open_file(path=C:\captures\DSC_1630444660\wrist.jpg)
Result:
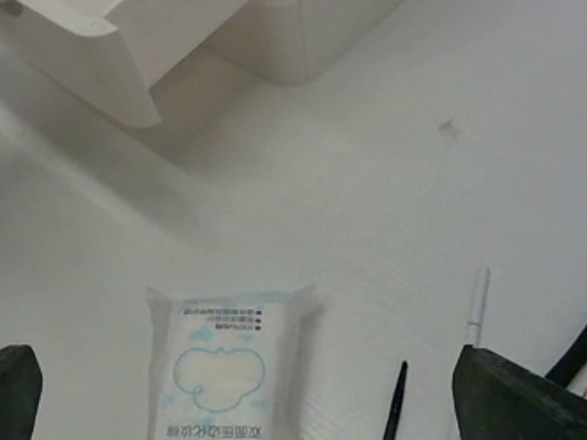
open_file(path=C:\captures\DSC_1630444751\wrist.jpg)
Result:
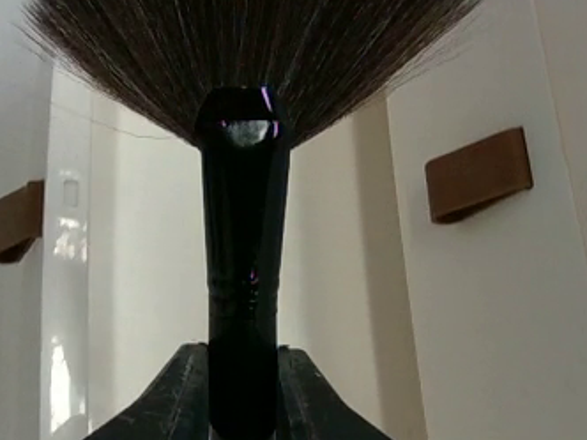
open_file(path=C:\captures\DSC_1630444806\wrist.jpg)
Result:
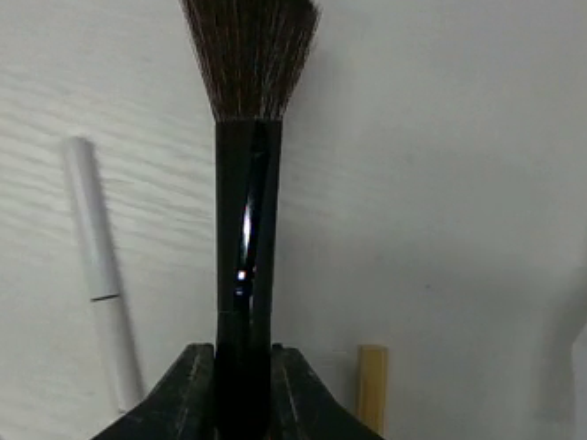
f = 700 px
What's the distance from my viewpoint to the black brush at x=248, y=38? 14.1 centimeters.
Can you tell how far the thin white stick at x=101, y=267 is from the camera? 17.0 centimeters.
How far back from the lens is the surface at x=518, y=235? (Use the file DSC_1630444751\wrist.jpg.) 21.0 centimeters.
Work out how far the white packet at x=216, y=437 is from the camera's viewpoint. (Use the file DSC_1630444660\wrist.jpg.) 33.9 centimeters.
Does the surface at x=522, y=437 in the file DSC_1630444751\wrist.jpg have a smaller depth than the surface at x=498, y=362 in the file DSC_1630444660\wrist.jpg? No.
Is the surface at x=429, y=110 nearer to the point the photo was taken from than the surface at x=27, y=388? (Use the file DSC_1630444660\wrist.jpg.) No.
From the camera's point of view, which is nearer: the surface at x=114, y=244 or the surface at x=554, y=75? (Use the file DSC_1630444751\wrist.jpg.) The surface at x=554, y=75.
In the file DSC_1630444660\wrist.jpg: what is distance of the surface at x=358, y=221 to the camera 45.2 centimeters.
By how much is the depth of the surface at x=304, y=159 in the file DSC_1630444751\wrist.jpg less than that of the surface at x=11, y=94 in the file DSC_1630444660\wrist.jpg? 22.5 centimeters.
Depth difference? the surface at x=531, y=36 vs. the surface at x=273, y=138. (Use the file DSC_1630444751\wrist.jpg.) 8.7 centimeters.
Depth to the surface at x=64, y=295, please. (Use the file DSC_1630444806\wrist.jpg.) 16.9 centimeters.
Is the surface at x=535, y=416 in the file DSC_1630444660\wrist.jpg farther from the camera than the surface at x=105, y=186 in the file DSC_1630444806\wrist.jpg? No.
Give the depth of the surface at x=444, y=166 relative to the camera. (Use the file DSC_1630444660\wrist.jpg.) 46.9 centimeters.
